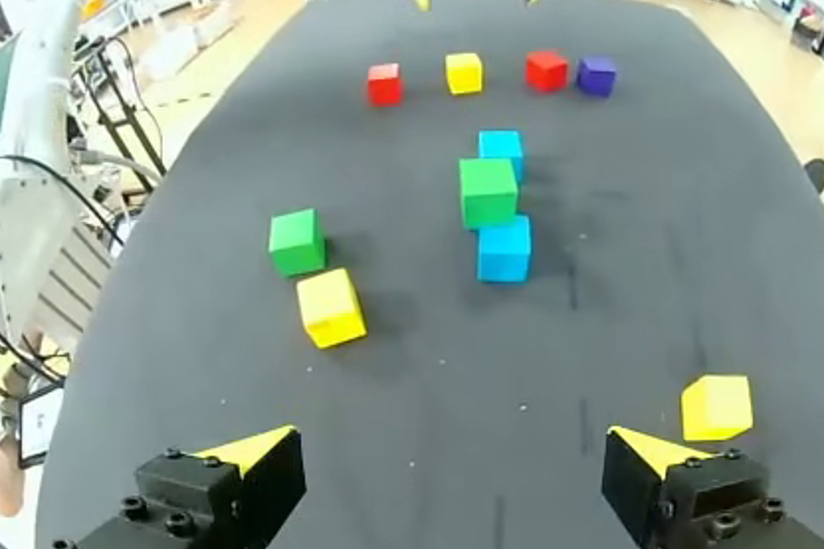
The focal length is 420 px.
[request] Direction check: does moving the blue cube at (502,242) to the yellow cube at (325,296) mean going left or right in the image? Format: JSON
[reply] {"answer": "left"}
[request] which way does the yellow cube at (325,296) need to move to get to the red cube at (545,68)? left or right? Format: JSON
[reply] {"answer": "right"}
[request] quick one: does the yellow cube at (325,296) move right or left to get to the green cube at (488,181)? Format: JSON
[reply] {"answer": "right"}
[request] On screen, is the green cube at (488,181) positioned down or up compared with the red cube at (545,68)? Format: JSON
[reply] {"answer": "down"}
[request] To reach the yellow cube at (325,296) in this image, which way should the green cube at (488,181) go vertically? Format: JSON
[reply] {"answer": "down"}
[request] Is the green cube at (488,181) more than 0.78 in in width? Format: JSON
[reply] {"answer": true}
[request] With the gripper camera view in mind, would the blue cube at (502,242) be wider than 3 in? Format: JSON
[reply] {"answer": false}
